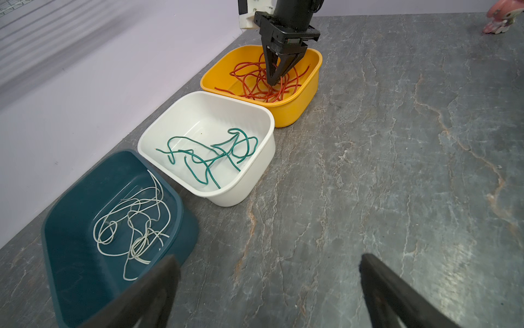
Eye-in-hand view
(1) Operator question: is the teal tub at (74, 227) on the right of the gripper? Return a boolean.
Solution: False
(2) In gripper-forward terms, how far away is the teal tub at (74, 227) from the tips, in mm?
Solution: 175 mm
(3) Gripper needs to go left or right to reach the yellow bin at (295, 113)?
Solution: Right
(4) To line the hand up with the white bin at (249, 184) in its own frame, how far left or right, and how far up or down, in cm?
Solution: 2.1 cm left, 6.3 cm down
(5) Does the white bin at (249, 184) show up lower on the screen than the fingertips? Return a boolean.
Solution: False
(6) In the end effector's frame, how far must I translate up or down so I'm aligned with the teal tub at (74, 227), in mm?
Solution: 145 mm down
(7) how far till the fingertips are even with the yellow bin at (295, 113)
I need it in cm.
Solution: 26.6 cm
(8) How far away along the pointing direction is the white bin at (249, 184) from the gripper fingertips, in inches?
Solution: 6.6 in
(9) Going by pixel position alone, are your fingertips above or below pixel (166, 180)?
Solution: Below
